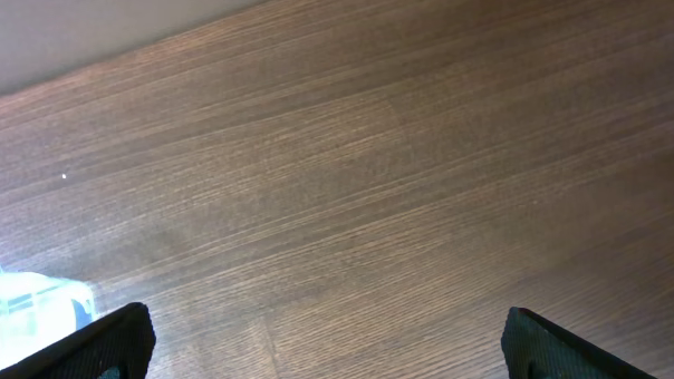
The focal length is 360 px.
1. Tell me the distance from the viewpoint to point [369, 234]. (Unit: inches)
Close to 12.0 in.
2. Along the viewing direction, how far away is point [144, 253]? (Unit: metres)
The depth is 0.299 m.
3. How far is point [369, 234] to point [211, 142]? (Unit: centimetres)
That's roughly 16.5 cm.
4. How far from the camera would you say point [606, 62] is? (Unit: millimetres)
Point [606, 62] sits about 351 mm away.
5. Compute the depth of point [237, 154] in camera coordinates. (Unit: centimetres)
Looks like 32.4 cm.
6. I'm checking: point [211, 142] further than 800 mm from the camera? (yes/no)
No
